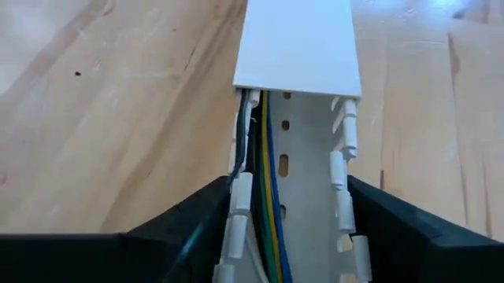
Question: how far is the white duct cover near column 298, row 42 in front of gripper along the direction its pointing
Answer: approximately 23 mm

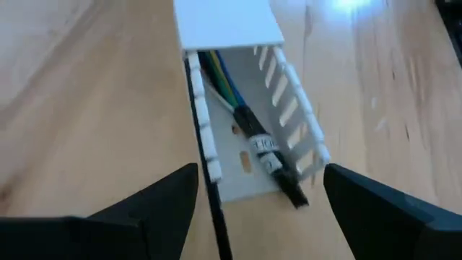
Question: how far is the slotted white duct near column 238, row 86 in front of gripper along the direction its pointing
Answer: approximately 65 mm

